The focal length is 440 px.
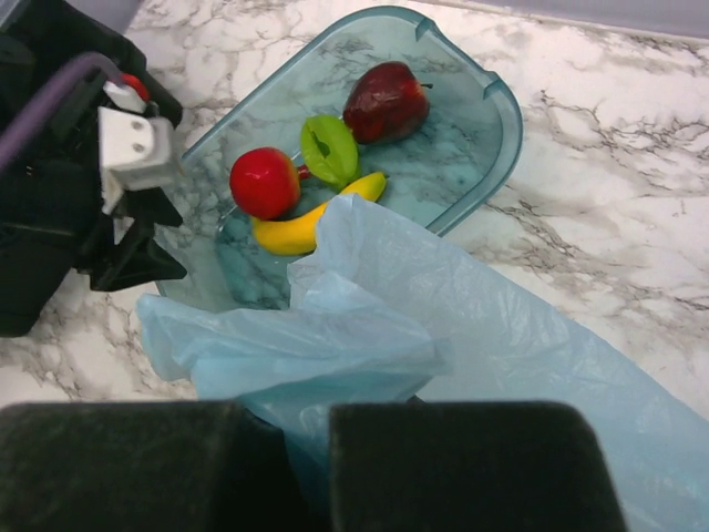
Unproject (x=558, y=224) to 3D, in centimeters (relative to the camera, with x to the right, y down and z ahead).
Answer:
(18.5, -4.0, 39.7)

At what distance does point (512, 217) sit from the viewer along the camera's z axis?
412mm

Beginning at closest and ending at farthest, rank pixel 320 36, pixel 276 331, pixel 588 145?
1. pixel 276 331
2. pixel 588 145
3. pixel 320 36

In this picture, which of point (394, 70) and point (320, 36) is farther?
point (320, 36)

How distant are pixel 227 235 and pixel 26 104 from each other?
257 mm

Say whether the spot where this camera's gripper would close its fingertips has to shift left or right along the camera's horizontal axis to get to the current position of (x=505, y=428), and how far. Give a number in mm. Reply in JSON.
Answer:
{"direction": "right", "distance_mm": 17}

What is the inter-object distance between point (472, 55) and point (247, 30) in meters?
0.320

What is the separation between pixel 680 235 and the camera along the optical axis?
36.2cm

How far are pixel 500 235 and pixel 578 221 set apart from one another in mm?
69

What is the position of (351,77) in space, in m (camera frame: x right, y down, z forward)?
(-0.007, -0.228, 0.517)

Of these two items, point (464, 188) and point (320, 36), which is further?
point (320, 36)

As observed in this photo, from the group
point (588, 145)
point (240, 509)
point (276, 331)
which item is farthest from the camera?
point (588, 145)

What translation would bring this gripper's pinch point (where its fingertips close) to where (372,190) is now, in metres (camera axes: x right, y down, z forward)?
(0.021, -0.098, 0.288)

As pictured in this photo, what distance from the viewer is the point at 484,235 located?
417mm

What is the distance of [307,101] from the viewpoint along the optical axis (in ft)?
1.735

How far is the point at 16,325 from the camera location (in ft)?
1.854

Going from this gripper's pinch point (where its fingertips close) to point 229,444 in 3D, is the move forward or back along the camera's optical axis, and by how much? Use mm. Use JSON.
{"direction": "back", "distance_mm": 115}

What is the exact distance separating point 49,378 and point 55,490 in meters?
0.658

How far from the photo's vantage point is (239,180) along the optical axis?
17.30 inches

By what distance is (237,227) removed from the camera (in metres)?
0.515

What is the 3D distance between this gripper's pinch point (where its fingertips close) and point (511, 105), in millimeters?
304

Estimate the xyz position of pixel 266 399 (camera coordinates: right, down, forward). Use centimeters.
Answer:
(-1.7, 2.4, 7.9)

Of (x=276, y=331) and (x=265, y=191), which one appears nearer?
(x=276, y=331)

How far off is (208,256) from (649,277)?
17.79 inches

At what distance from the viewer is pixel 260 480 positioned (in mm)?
44

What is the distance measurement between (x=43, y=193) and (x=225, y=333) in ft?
0.942

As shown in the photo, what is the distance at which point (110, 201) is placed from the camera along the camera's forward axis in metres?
0.311
